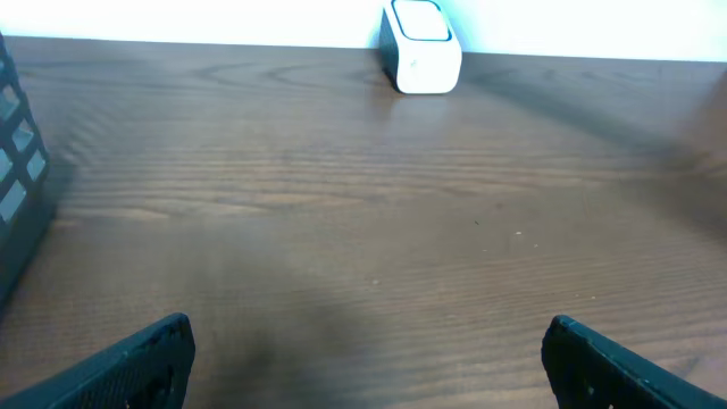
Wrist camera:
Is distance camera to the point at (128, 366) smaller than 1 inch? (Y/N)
N.

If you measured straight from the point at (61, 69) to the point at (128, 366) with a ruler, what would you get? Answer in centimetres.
~49.8 centimetres

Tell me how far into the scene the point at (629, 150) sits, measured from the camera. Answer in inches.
I'd estimate 18.4 inches.

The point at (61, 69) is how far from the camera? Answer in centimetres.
That's 42.2 centimetres.

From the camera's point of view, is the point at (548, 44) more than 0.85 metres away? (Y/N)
N.

